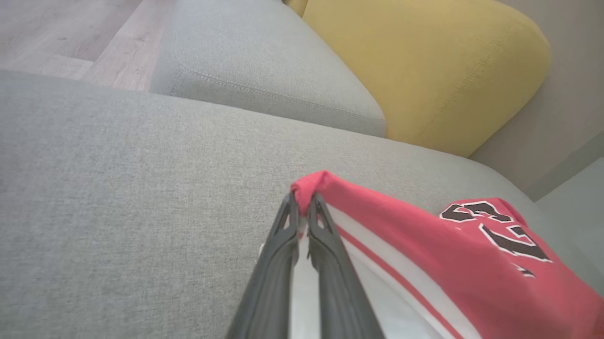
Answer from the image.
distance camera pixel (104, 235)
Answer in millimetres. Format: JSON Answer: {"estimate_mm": 132}
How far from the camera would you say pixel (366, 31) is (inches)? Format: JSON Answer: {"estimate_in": 32}
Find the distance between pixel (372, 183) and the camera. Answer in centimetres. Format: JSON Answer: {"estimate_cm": 27}
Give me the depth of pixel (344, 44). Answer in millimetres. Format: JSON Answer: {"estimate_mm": 906}
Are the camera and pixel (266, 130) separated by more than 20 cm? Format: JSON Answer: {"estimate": true}
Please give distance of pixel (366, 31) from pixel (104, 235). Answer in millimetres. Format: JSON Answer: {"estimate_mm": 943}
